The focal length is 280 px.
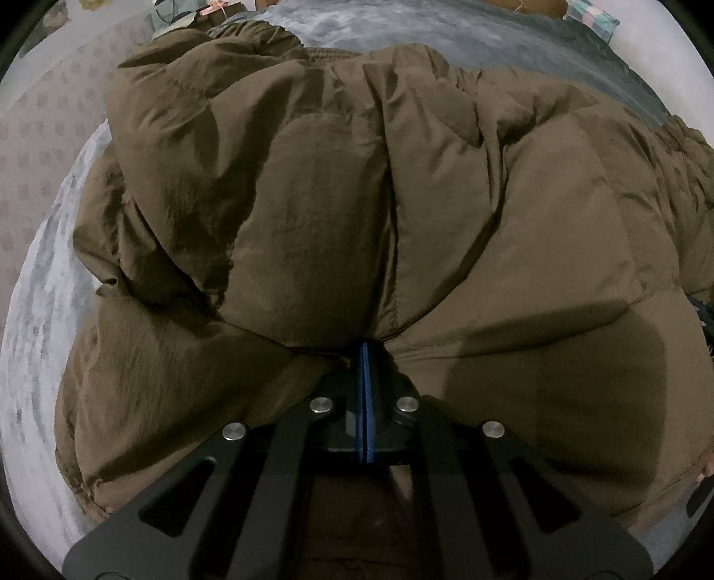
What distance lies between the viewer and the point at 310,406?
7.3 centimetres

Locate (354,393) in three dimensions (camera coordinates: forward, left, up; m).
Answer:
(0.083, 0.002, -0.034)

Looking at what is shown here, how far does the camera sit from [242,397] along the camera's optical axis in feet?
0.28

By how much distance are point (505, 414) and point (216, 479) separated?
0.09 metres

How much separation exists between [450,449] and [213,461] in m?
0.06

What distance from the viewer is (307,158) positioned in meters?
0.09

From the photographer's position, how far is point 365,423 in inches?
2.81

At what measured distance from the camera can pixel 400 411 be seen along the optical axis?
72 millimetres

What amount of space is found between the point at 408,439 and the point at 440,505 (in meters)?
0.03

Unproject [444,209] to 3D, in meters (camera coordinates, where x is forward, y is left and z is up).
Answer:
(0.103, -0.034, 0.031)

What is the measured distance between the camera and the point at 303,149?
92mm

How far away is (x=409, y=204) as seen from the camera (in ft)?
0.35

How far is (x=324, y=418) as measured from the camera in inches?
2.77
